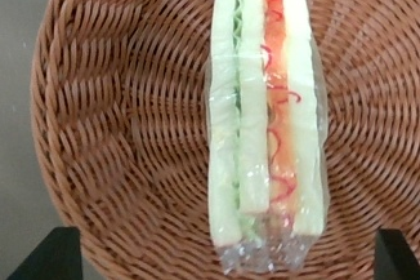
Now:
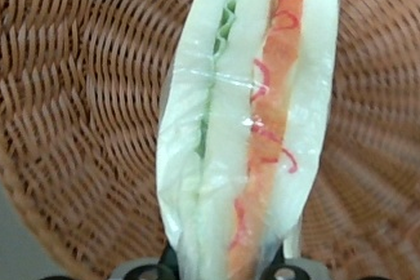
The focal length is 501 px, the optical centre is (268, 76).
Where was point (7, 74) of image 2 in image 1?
[65, 125]
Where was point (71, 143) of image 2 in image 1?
[124, 183]
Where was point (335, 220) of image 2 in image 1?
[372, 217]
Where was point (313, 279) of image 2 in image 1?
on the gripper
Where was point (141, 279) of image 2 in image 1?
on the gripper
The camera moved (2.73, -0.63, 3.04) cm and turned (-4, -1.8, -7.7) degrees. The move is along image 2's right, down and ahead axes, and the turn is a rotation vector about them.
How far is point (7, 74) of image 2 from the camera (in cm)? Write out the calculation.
Same point in image 1: (65, 125)
Lens distortion: small
With the camera's turn undone = (65, 125) rotated by (4, 1.8, 7.7) degrees = (81, 63)
Disparity in x = 81 - 7 = 74 px
Pixels from centre = 81 - 268 = -187 px
Depth = (focal length * move right - pixels from centre * move ahead) / disparity = (501 * 2.73 - (-187) * 3.04) / 74 = (1367.73 - (-568.48)) / 74 = 1936.21 / 74 = 26.2 cm
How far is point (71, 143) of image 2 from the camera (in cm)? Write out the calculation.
Same point in image 1: (124, 183)
Lens distortion: small
With the camera's turn undone = (124, 183) rotated by (4, 1.8, 7.7) degrees = (132, 128)
Disparity in x = 132 - 71 = 61 px
Pixels from centre = 132 - 268 = -136 px
Depth = (focal length * move right - pixels from centre * move ahead) / disparity = (501 * 2.73 - (-136) * 3.04) / 61 = (1367.73 - (-413.44)) / 61 = 1781.17 / 61 = 29.2 cm
